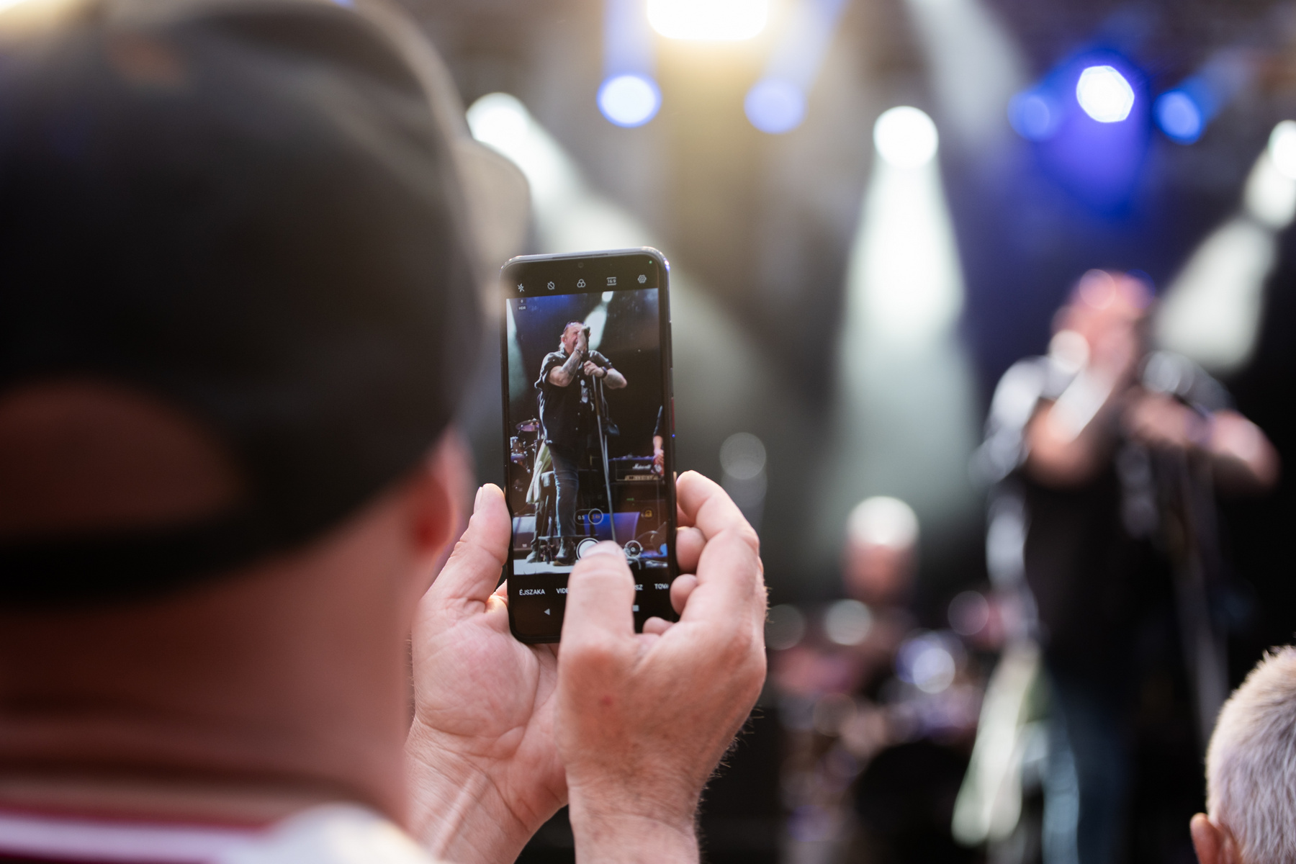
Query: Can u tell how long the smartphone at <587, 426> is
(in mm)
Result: 154 millimeters
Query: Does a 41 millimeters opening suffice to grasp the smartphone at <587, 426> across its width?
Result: no
